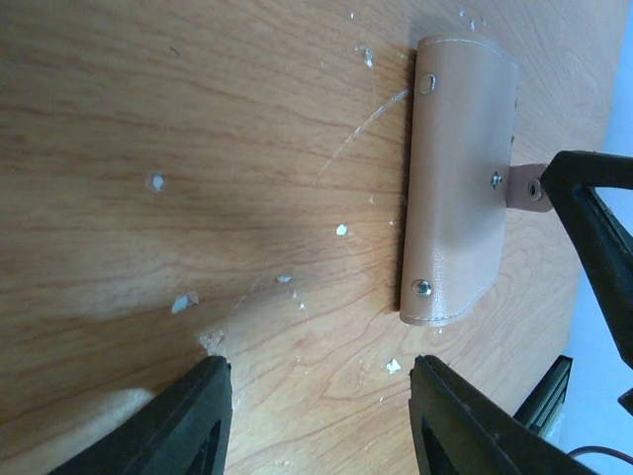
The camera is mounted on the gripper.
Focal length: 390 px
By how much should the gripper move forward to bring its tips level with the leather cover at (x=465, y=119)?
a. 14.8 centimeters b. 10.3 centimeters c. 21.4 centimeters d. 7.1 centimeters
d. 7.1 centimeters
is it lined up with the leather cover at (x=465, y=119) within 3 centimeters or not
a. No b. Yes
a. No
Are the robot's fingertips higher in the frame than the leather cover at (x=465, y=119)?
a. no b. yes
a. no
